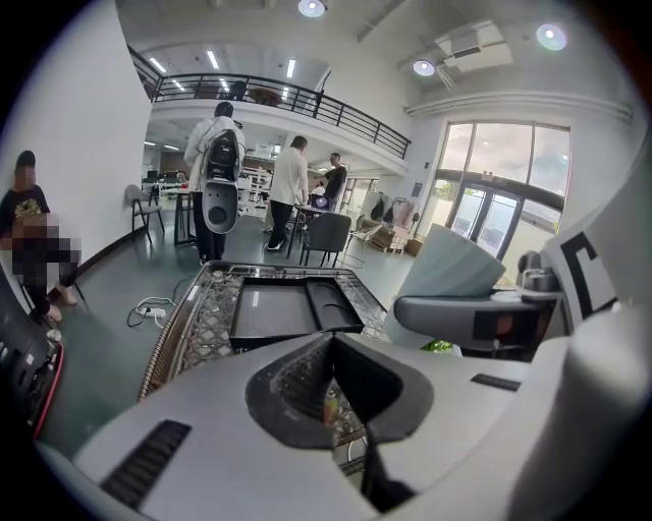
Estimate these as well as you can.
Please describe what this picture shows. The picture shows a fisheye view of a bright, high-ceilinged room with a mezzanine, in which several people stand or sit beyond a pale piece of robotic equipment and a black tray on a patterned surface.
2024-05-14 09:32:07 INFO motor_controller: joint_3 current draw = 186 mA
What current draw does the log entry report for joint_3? The log entry reports a current draw of 186 mA for joint_3.
Camera distance of point column 188, row 279? Use metres. approx. 1.21 meters
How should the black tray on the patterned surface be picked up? It should be gripped firmly by its raised rim and kept level while it is lifted.
Camera distance of point column 422, row 138? Use metres. approx. 3.83 meters
